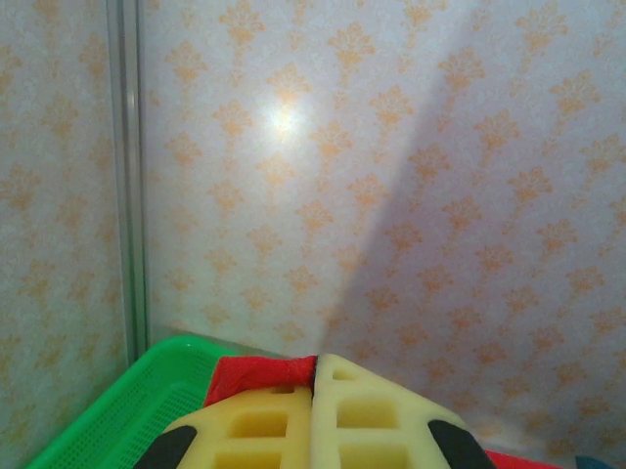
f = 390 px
Is the spot at pixel column 512, row 303 at a shallower depth than the spot at pixel column 548, row 27?
No.
So how far away from us is the spot at pixel column 410, row 199 in this picture? (Unit: mm) Number only.
569
Determine whether the spot at pixel column 394, row 401 is positioned at a distance of less than 200 millimeters from the camera.
Yes.
What's the range from the camera to the spot at pixel column 542, row 379? (Unit: mm) Number only.
686
How far is the spot at pixel column 335, row 270 to the spot at pixel column 410, row 199? (Unit: mm) Number only.
171
What's the range from the camera to the spot at pixel column 335, row 270? (Unit: mm) Number only.
644
What depth does the camera see the spot at pixel column 82, row 121 at? (Unit: mm) Number only.
475
